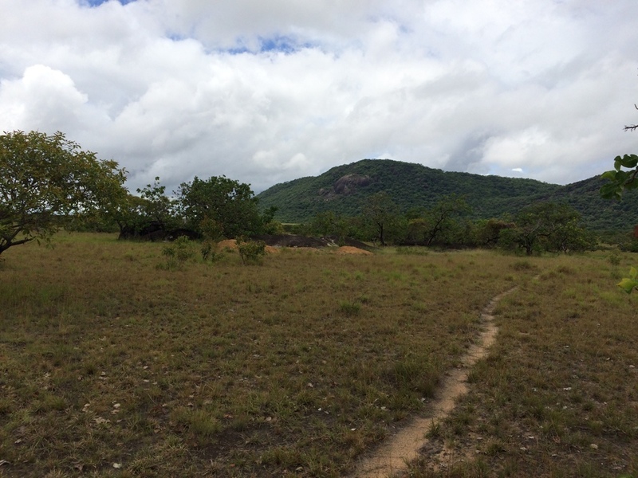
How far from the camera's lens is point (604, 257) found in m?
28.7

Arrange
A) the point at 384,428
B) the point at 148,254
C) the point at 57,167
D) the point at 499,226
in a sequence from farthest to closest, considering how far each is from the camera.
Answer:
1. the point at 499,226
2. the point at 148,254
3. the point at 57,167
4. the point at 384,428

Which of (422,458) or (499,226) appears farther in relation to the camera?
(499,226)

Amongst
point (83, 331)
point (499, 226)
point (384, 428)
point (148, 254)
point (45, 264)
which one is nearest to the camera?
point (384, 428)

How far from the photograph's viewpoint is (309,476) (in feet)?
13.4

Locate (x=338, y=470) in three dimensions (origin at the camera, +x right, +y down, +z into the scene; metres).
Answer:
(0.22, 2.60, 4.15)

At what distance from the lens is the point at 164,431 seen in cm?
482

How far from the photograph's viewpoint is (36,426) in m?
4.75

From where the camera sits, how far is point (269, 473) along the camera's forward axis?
415cm

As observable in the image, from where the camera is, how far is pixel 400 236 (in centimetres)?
5050

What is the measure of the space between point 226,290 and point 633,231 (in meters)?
12.3

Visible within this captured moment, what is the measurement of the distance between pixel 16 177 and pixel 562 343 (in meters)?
13.9

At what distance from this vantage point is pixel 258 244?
20922 millimetres

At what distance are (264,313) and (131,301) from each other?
13.1 feet

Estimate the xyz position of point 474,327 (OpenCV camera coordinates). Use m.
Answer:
(4.08, 2.32, 9.72)

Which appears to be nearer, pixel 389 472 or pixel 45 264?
pixel 389 472

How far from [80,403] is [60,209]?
6883mm

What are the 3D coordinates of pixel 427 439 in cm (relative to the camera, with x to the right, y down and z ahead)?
(142, 263, 484)

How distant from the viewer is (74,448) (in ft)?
14.4

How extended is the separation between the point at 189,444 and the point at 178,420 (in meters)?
0.57

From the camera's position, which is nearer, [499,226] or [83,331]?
[83,331]

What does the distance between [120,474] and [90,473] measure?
341 millimetres

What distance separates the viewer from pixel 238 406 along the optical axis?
17.7ft
